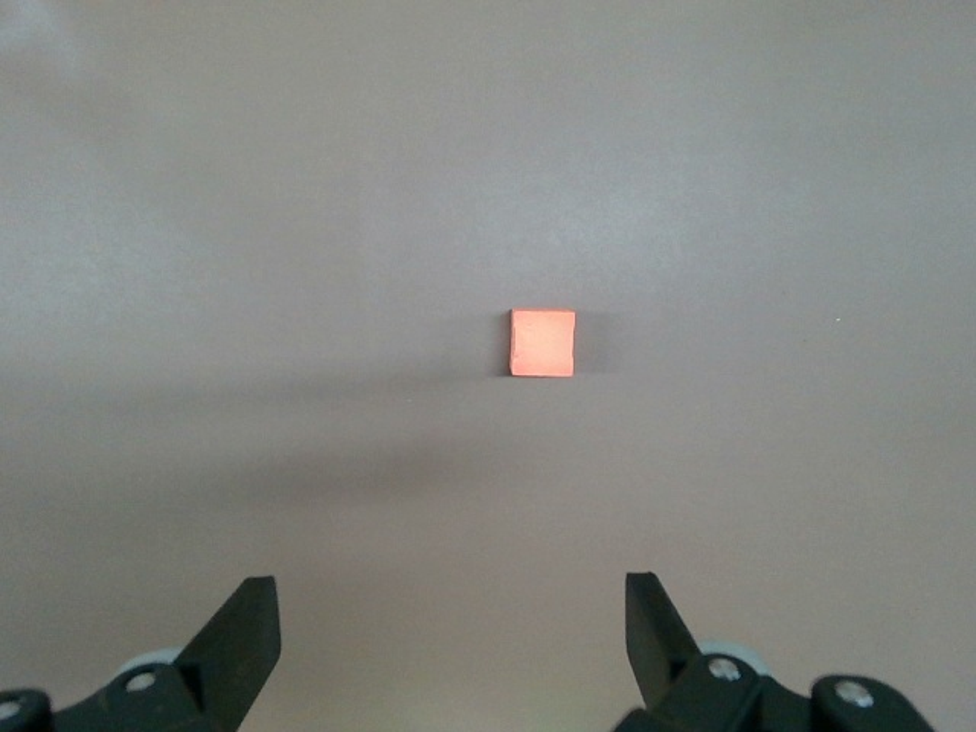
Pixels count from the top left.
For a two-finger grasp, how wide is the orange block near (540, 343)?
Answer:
64 mm wide.
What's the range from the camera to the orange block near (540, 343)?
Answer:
Close to 592 mm.
